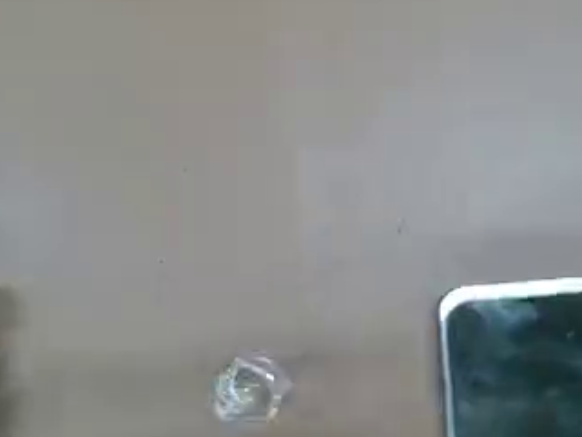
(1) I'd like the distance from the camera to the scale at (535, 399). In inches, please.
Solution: 22.2 in.
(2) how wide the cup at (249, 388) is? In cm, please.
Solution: Around 6.4 cm, I'd say.
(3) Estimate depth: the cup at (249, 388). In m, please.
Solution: Looks like 0.591 m.
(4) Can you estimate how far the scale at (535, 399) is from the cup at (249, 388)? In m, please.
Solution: It comes to 0.237 m.
